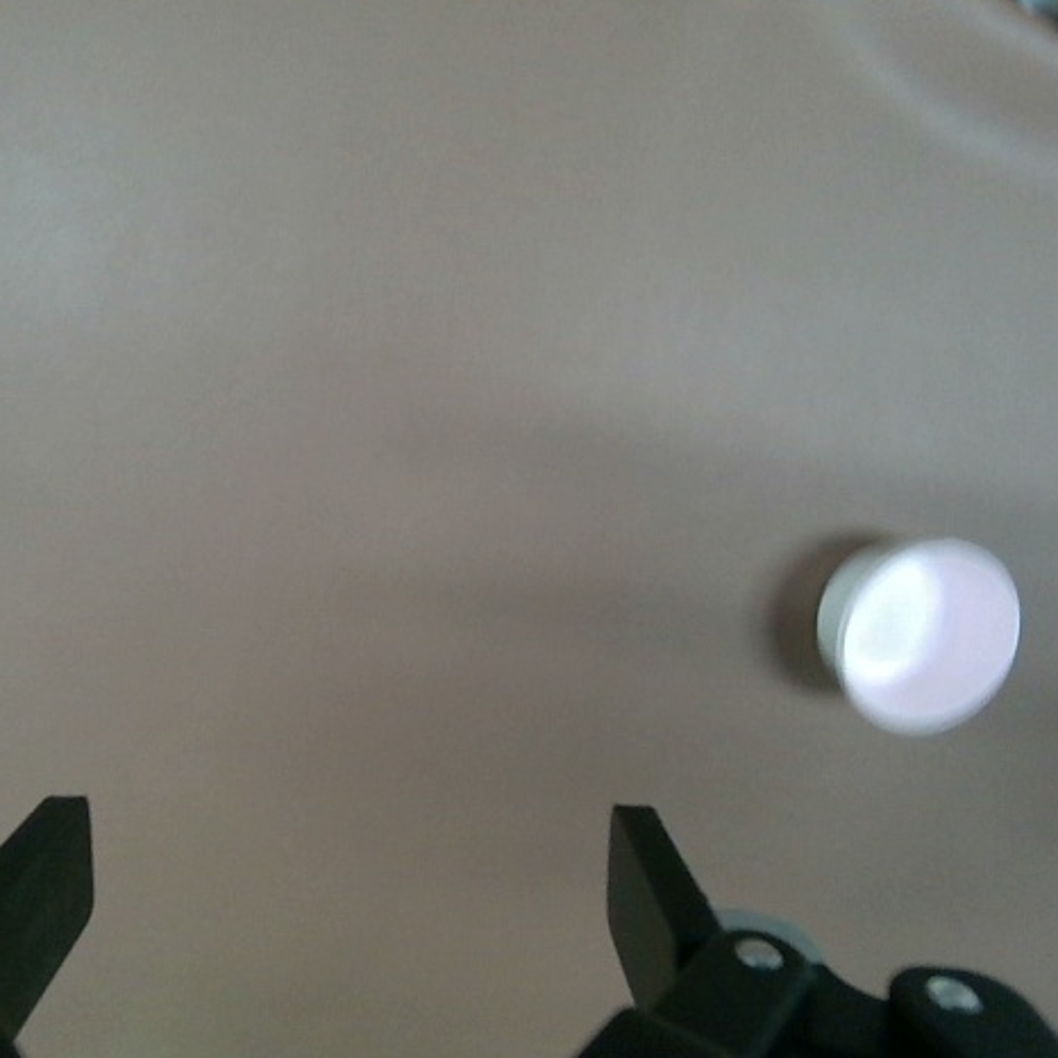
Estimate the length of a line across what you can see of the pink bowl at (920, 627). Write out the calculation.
True size ≈ 12.7 cm
Edge pixels: (816, 637), (1020, 637)
Size in pixels = 1020 - 816 = 204 px
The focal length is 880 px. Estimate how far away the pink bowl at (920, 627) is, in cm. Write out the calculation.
Distance from the camera = focal length · true size / size in pixels = 880 · 12.7 / 204 = 54.8 cm
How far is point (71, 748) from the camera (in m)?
0.559
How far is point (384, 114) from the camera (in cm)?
50.5
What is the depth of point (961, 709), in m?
0.572
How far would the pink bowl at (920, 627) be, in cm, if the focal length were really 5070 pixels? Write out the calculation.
Distance from the camera = focal length · true size / size in pixels = 5070 · 12.7 / 204 = 315.6 cm
